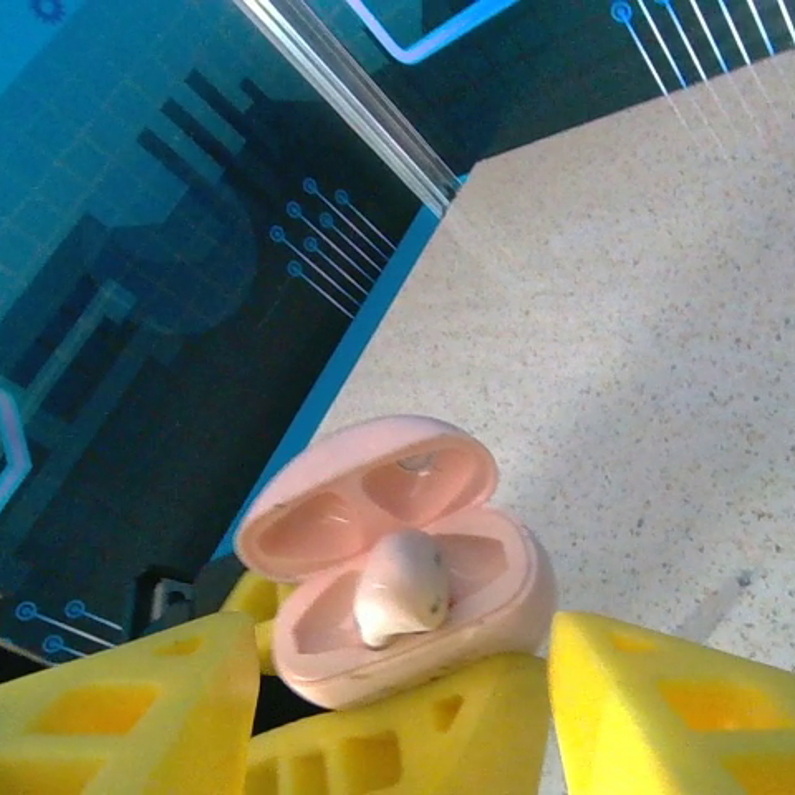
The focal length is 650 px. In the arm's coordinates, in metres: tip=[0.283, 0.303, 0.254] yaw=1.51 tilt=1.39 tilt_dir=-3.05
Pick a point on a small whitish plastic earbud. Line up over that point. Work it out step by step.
Small whitish plastic earbud: pixel (401, 592)
Where the gripper would land: (441, 668)
Offset right in the image ≈ 0.003 m
Offset up in the image ≈ 0.006 m
Image right, in the arm's axes = (cos(yaw), sin(yaw)) = (cos(1.51), sin(1.51)) = (0.061, 0.998)
Image up, in the arm's axes = (-sin(yaw), cos(yaw)) = (-0.998, 0.061)
Move = offset right × image right + offset up × image up = 0.003 × (0.061, 0.998) + 0.006 × (-0.998, 0.061) = (-0.006, 0.003) m
Goal = tip + move = (0.283, 0.303) + (-0.006, 0.003) = (0.277, 0.306) m
Distance to move = √((-0.006)² + 0.003²) = 0.007 m
Already lined up (within 0.02 m)? 0.007 < 0.02, so yes
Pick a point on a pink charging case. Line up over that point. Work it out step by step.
Pink charging case: pixel (383, 476)
Where the gripper would land: (441, 668)
Offset right in the image ≈ 0.001 m
Offset up in the image ≈ 0.029 m
Image right, in the arm's axes = (cos(yaw), sin(yaw)) = (cos(1.51), sin(1.51)) = (0.061, 0.998)
Image up, in the arm's axes = (-sin(yaw), cos(yaw)) = (-0.998, 0.061)
Move = offset right × image right + offset up × image up = 0.001 × (0.061, 0.998) + 0.029 × (-0.998, 0.061) = (-0.029, 0.003) m
Goal = tip + move = (0.283, 0.303) + (-0.029, 0.003) = (0.254, 0.306) m
Distance to move = √((-0.029)² + 0.003²) = 0.029 m
Already lined up (within 0.02 m)? 0.029 ≥ 0.02, so no
